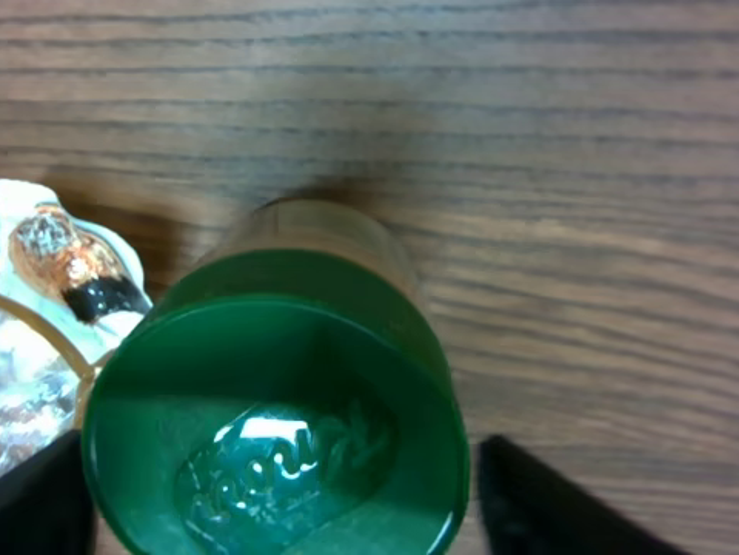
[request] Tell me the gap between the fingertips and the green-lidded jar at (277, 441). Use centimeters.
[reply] 1.8
